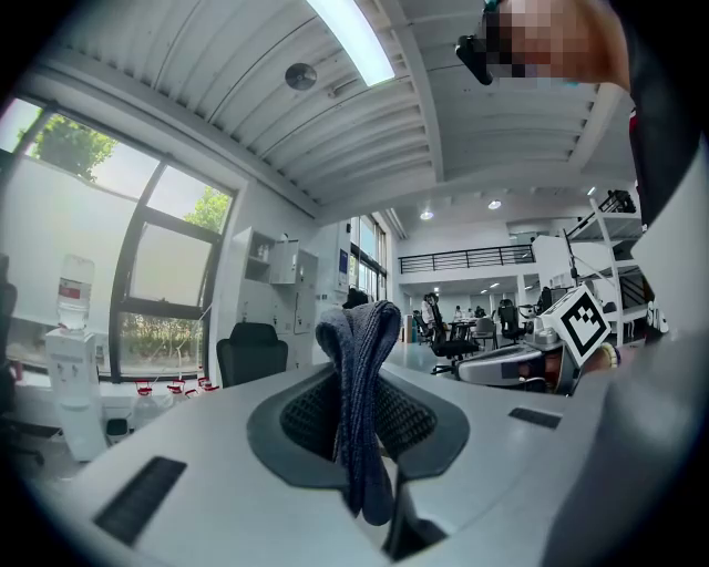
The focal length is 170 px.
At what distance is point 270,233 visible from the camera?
198.3cm

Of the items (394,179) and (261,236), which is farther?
(394,179)

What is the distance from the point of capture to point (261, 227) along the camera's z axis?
1866 millimetres

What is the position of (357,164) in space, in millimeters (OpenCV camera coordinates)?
(71, -1453, 1849)

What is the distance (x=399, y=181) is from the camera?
1.990 m

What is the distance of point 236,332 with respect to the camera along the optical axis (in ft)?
3.478

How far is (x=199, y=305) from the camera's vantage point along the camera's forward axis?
1.452m

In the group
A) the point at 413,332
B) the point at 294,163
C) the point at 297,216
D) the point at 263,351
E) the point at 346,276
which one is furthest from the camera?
the point at 413,332

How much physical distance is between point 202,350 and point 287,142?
245.8 centimetres

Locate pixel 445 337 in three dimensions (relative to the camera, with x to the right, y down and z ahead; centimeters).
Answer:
(124.4, 74.0, 199.9)

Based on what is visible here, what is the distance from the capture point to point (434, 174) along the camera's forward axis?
5.390 feet

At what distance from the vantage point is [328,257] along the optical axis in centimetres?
303.5

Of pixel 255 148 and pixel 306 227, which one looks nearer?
pixel 255 148

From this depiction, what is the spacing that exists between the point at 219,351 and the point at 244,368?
0.212 meters

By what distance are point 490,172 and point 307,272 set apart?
2.479 m

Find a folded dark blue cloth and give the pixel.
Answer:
(357, 387)

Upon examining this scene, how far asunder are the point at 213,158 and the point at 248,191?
21.53 inches

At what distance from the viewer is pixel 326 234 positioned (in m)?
3.014
